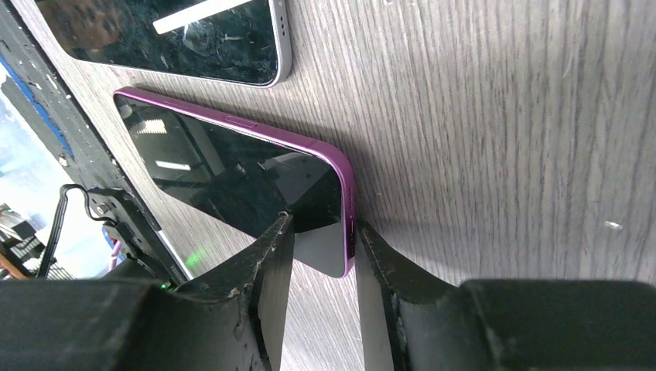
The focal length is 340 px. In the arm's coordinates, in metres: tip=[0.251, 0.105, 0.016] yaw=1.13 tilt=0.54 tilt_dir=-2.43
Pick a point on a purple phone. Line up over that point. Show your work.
Purple phone: at (247, 170)
Where the gripper would land: (322, 224)
Error right in the picture: about -0.037 m
Error up in the picture: about 0.018 m
Picture right, in the arm's axes = (cos(yaw), sin(yaw)) = (cos(1.13), sin(1.13)) = (0.427, 0.904)
Picture up, in the arm's axes = (-sin(yaw), cos(yaw)) = (-0.904, 0.427)
Move = error right * picture right + error up * picture up = -0.037 * (0.427, 0.904) + 0.018 * (-0.904, 0.427) = (-0.032, -0.026) m
New position = tip + move = (0.251, 0.105) + (-0.032, -0.026) = (0.219, 0.079) m
Distance to move = sqrt((-0.032)^2 + (-0.026)^2) = 0.041 m
Lined up already (within 0.02 m)? 0.041 >= 0.02, so no
